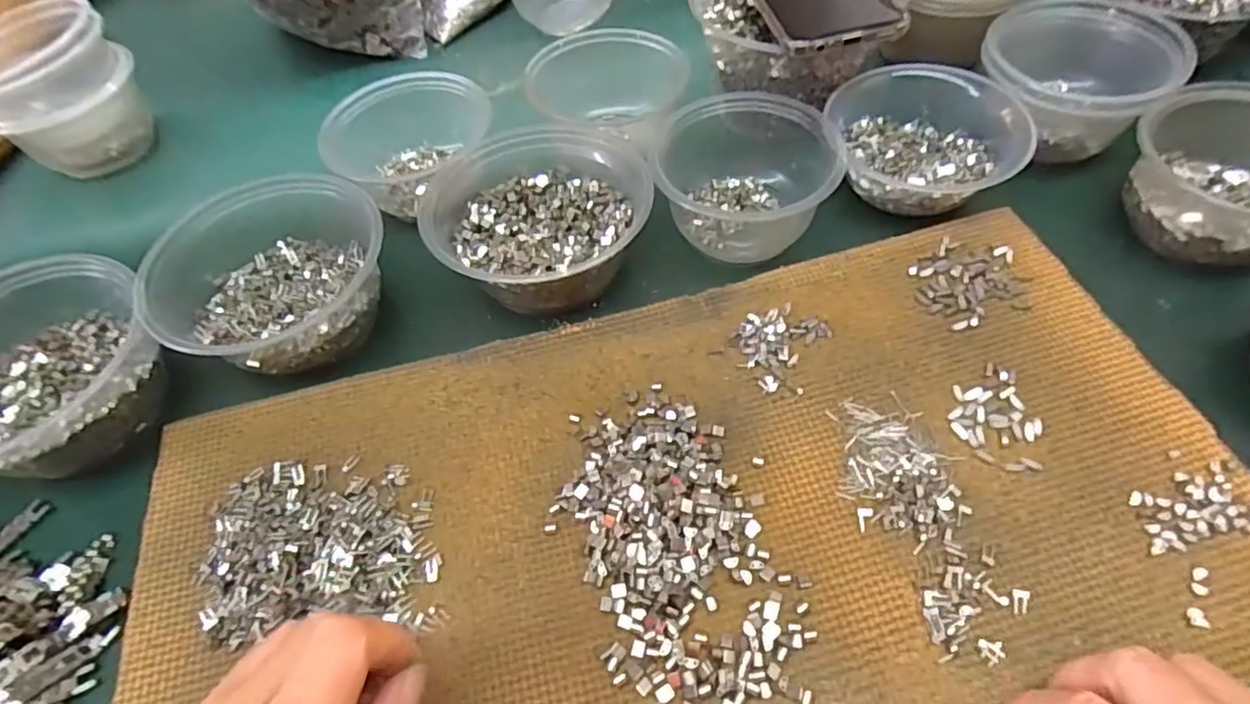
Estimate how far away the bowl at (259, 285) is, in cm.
39.0
